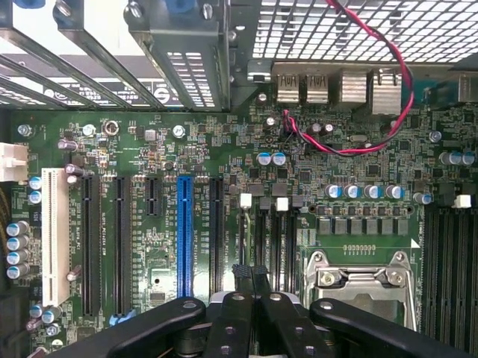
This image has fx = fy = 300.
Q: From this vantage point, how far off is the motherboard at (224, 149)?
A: The depth is 19.2 centimeters.
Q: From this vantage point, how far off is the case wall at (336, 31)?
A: The depth is 12.3 centimeters.
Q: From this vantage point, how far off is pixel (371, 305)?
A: The depth is 19.3 centimeters.
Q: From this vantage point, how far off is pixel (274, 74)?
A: The depth is 17.3 centimeters.
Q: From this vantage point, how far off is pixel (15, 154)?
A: The depth is 17.7 centimeters.
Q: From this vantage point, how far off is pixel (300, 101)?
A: The depth is 18.8 centimeters.
